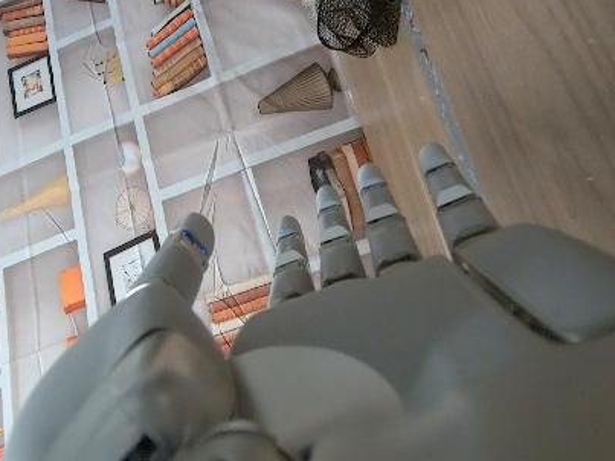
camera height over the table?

12.0 cm

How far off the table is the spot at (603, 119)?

0.0 cm

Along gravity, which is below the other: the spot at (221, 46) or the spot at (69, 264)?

The spot at (221, 46)

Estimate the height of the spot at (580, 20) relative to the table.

0.0 cm

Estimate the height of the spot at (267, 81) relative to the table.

12.2 cm

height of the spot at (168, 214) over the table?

33.2 cm

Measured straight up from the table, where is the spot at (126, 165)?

39.0 cm

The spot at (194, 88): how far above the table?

24.5 cm

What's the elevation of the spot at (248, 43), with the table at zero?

13.5 cm

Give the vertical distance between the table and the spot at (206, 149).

24.8 cm

